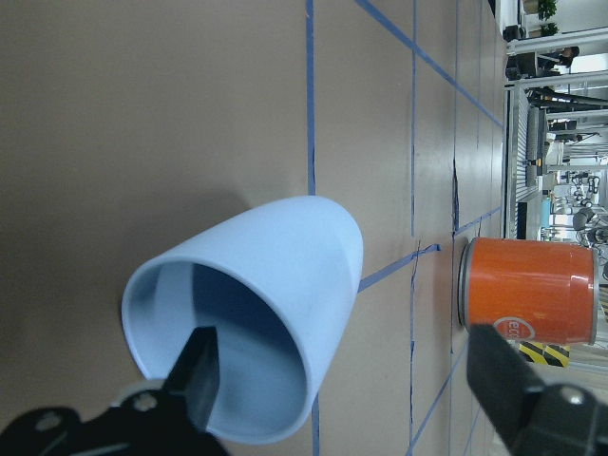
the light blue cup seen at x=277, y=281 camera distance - 14.7 cm
